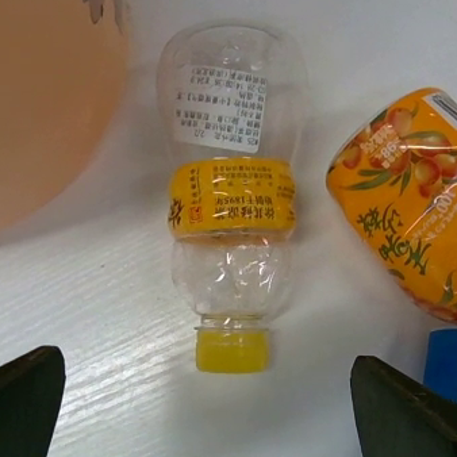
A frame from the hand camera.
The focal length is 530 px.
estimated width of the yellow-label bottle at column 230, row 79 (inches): 2.1
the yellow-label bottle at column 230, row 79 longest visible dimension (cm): 15.2
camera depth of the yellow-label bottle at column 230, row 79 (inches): 8.3
